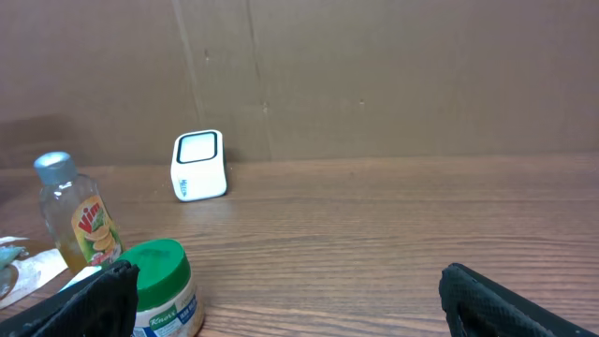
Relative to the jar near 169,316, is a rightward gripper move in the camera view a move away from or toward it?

Away from

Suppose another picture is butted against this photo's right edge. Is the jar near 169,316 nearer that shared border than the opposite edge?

No

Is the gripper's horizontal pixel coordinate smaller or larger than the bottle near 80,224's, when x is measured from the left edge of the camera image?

Larger

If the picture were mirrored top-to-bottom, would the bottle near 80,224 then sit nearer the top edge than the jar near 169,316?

No

